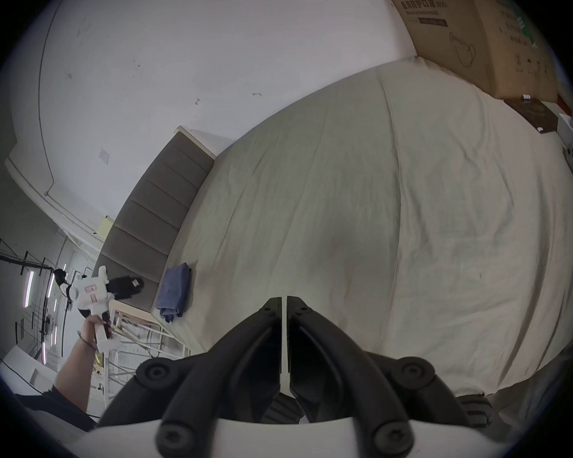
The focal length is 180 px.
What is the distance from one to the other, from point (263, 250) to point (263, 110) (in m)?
0.944

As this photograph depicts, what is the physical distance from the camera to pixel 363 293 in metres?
0.240

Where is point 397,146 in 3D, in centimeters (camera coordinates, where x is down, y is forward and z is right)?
(-17.9, 32.1, 24.6)

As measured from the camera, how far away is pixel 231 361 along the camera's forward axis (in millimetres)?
52

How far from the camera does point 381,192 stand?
299 mm

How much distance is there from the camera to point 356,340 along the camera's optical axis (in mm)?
210

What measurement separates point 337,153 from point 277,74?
0.738 meters

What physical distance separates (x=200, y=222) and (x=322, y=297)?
2.152 feet

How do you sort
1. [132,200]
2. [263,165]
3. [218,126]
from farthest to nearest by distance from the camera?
[218,126] → [132,200] → [263,165]

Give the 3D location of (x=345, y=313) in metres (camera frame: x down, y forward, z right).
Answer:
(0.126, 0.240, 0.088)

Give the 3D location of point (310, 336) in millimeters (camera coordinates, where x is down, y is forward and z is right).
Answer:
(48, 70, 11)

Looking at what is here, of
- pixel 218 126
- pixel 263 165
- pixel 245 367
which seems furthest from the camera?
pixel 218 126

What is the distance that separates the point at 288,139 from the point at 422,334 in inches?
26.97

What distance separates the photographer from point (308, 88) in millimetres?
797

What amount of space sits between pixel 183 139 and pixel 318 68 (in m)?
0.985

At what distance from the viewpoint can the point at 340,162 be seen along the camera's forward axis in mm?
403

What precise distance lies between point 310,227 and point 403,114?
40.0 centimetres

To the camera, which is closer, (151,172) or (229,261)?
(229,261)

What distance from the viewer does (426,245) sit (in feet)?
0.698

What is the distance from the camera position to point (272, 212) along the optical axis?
18.09 inches

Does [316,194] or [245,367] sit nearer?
[245,367]

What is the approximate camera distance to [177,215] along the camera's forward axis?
928 mm

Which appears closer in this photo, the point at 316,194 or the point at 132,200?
the point at 316,194
